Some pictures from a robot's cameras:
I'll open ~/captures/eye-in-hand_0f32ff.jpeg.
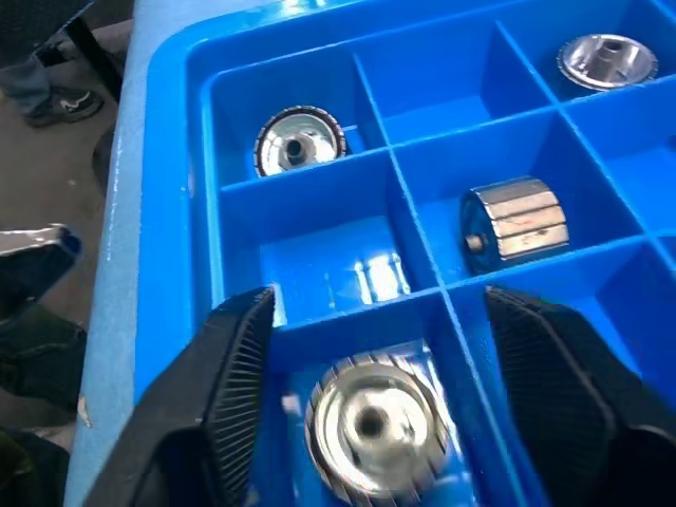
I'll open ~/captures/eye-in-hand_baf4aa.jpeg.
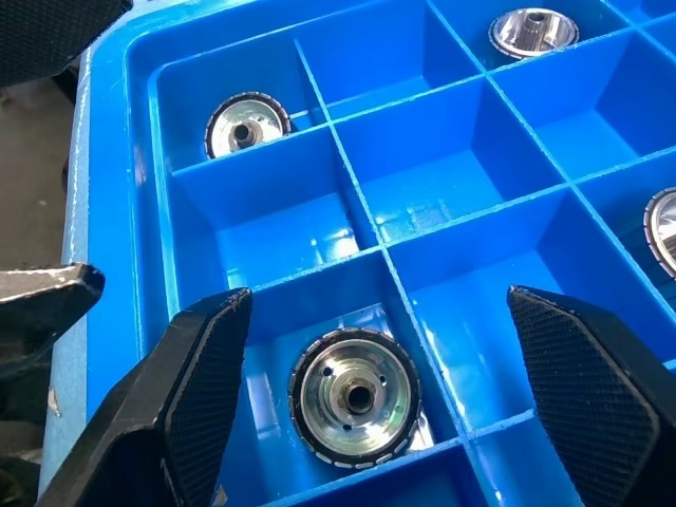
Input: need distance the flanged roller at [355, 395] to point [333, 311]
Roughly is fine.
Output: 3 cm
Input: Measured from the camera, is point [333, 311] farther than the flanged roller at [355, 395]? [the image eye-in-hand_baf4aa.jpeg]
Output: yes
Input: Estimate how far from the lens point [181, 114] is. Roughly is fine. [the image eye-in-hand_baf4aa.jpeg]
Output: 17 cm
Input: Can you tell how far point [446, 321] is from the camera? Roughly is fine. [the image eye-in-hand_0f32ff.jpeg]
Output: 11 cm
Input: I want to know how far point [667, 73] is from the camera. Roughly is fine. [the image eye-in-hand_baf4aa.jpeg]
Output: 14 cm
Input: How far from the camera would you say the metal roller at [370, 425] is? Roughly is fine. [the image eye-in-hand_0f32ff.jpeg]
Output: 11 cm
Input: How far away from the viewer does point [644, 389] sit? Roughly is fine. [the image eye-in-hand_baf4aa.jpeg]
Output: 6 cm
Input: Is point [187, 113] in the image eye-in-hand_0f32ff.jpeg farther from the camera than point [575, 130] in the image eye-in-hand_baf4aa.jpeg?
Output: no
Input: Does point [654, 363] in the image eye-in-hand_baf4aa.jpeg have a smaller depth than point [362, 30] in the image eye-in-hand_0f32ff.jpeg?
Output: yes
